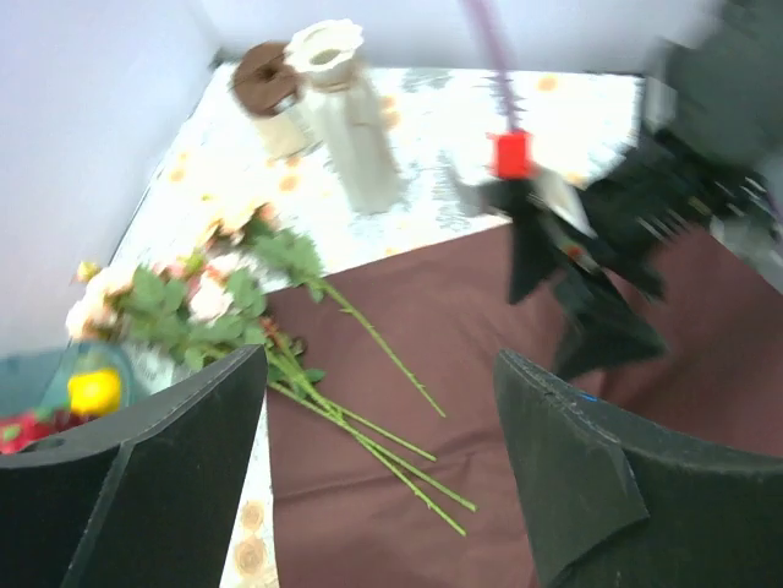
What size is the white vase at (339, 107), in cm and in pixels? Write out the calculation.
Physical size ≈ 24.1 cm
Opposite edges: (318, 24), (367, 213)
Size in pixels = sqrt((367 - 318)^2 + (213 - 24)^2) = 195 px
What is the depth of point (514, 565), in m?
0.458
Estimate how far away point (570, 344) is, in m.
0.292
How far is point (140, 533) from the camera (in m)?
0.075
